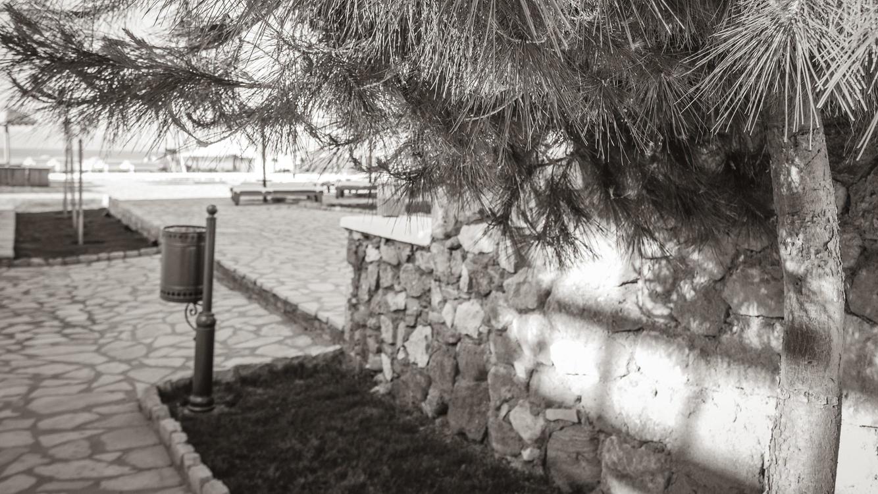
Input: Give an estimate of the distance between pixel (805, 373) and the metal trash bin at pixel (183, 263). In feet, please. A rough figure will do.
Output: around 10 feet
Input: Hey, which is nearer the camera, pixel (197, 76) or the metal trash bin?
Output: pixel (197, 76)
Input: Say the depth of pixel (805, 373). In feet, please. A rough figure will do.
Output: around 7 feet
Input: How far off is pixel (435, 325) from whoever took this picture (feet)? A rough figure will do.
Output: around 13 feet
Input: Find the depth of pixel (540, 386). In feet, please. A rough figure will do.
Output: around 11 feet
